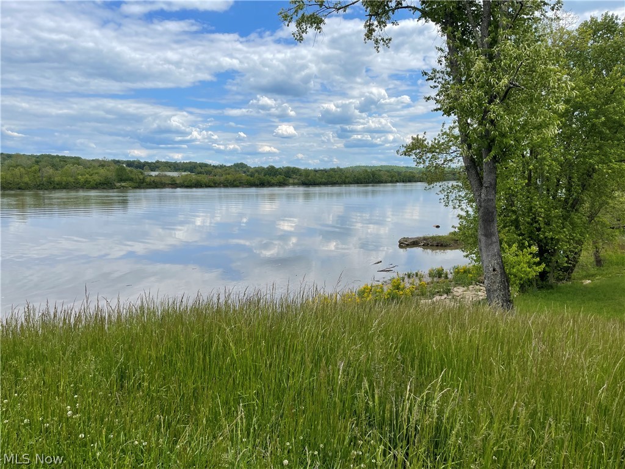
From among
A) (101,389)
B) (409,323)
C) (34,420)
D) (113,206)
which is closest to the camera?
(34,420)

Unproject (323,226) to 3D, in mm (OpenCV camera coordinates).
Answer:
(1204, -929, 42688)

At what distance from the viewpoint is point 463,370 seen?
10.4 feet

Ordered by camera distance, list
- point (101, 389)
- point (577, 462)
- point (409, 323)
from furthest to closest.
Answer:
1. point (409, 323)
2. point (101, 389)
3. point (577, 462)

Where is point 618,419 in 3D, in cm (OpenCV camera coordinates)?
(200, 121, 248)

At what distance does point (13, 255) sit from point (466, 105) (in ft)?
90.6

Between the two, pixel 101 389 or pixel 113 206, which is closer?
pixel 101 389

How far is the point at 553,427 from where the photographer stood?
2.18m

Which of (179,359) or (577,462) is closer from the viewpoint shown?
(577,462)

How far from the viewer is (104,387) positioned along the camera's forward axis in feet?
9.95

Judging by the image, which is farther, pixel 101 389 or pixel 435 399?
pixel 101 389

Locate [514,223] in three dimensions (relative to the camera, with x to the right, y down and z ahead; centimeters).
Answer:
(967, -51, 1811)

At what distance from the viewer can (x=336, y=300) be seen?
5.79 meters

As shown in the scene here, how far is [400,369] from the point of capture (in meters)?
3.15

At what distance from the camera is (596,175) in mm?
16828

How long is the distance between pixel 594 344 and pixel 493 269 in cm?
617

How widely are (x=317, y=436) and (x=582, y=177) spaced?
19807 millimetres

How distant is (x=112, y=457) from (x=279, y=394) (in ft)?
3.73

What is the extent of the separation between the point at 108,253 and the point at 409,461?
2760cm

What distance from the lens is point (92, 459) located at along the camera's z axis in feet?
7.53

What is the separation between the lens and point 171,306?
19.0 feet

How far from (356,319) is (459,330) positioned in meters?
1.15

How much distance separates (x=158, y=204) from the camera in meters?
69.8
